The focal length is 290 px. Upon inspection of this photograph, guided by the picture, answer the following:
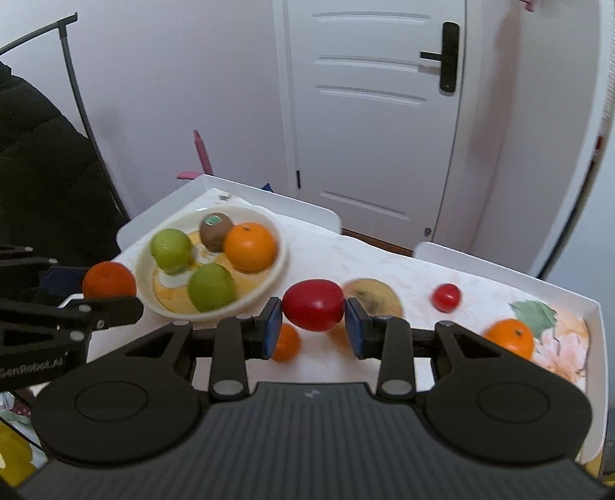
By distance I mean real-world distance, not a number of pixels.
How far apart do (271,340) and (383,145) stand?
1.203 m

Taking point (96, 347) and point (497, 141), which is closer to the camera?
point (96, 347)

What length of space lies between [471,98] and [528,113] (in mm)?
432

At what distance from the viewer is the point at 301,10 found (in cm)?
94.9

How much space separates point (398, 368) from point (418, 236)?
1.388 metres

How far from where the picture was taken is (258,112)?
119.3 centimetres

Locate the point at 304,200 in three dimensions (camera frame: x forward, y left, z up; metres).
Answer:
(1.621, 0.039, 0.215)

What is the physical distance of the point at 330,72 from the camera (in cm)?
108.8

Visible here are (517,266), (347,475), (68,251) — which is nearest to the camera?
(347,475)

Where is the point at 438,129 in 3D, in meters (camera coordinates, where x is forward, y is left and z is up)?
(0.997, -0.501, 0.429)

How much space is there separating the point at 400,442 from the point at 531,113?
70.4 centimetres

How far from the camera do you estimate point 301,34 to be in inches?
40.34

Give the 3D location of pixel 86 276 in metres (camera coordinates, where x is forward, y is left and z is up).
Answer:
(0.138, 0.142, -0.024)

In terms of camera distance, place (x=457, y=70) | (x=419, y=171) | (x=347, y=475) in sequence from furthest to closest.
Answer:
1. (x=419, y=171)
2. (x=457, y=70)
3. (x=347, y=475)

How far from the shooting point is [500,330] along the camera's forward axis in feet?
0.720

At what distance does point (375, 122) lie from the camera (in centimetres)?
112.7

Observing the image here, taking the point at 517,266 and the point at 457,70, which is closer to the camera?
the point at 517,266

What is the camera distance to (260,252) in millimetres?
318

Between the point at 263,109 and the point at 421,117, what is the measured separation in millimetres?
693

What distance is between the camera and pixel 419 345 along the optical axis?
8.9cm

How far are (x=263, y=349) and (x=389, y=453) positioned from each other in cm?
6.5

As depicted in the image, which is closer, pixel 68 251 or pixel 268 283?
pixel 268 283

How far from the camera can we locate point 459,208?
1144 millimetres
